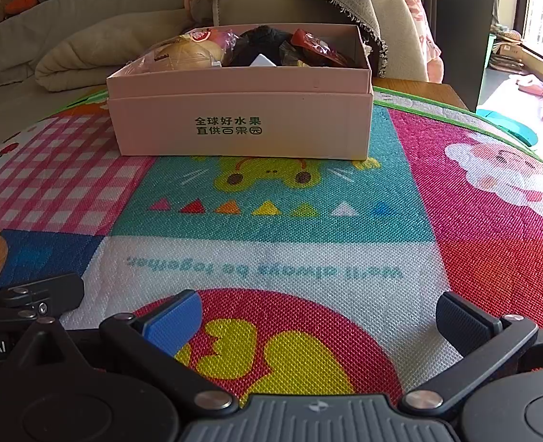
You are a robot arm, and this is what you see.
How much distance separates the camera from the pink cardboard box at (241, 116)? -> I'd estimate 244 mm.
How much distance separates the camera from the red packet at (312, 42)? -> I'd estimate 284 mm.
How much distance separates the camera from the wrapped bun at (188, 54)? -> I'd estimate 262 mm.
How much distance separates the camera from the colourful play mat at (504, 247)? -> I'd estimate 171 mm.
